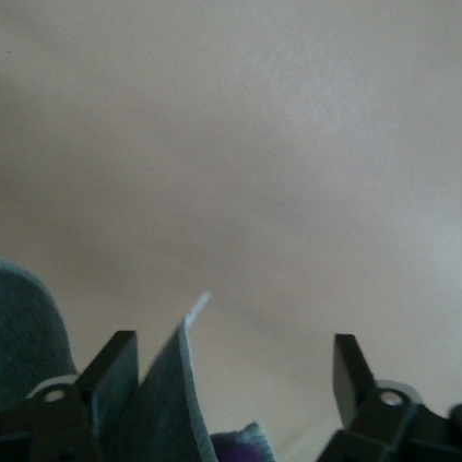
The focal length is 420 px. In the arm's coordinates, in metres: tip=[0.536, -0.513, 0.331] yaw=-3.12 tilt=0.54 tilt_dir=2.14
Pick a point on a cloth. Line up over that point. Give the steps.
Cloth: pixel (167, 402)
Spot straight below the gripper: (153, 108)
Offset right in the image ~ -0.028 m (as if seen from straight overhead; perspective puts the point's pixel right of the landing spot)
Offset up in the image ~ 0.007 m (as if seen from straight overhead; perspective puts the point's pixel below the landing spot)
Image right, in the arm's axes = (cos(yaw), sin(yaw)) = (cos(-3.12), sin(-3.12)) = (-1.000, -0.022)
Image up, in the arm's axes = (-sin(yaw), cos(yaw)) = (0.022, -1.000)
Move = offset right * image right + offset up * image up = -0.028 * (-1.000, -0.022) + 0.007 * (0.022, -1.000) = (0.028, -0.006) m
New position = tip + move = (0.536, -0.513) + (0.028, -0.006) = (0.564, -0.519) m
Distance to move = sqrt(0.028**2 + (-0.006)**2) = 0.029 m
Lined up before the move (within 0.02 m)? 0.029 >= 0.02, so no
